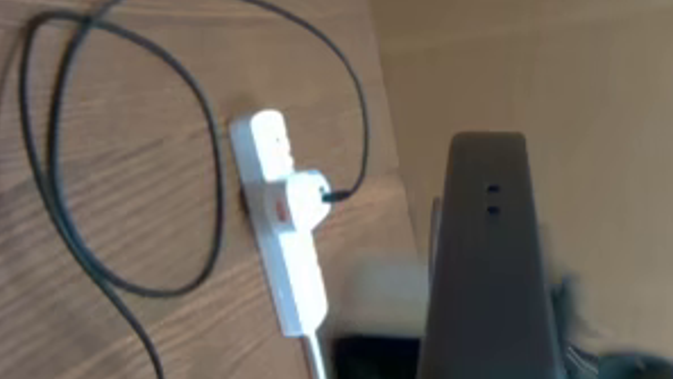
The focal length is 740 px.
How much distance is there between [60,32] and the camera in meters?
0.51

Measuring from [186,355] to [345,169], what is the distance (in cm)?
35.5

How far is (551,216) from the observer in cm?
97.7

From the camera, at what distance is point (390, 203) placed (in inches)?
39.16

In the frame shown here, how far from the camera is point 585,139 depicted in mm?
940

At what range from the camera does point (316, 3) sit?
865 mm

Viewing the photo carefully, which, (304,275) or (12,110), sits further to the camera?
(304,275)

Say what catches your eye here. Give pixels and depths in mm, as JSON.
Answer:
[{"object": "white socket", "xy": [284, 221], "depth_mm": 657}, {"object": "cardboard wall", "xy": [556, 17], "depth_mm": 924}]

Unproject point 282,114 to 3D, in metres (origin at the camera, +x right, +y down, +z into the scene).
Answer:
(-0.050, -0.074, 0.761)

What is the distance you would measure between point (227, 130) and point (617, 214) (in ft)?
1.79

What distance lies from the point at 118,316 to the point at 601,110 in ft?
2.16

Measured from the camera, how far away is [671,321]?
941 millimetres

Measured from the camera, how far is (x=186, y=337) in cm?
58.3

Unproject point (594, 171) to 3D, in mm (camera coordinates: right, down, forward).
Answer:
(344, -26, 943)

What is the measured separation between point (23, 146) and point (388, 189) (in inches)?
22.64

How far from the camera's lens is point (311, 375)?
0.75 m

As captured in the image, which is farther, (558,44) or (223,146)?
(558,44)

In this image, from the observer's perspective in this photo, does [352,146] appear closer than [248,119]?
No
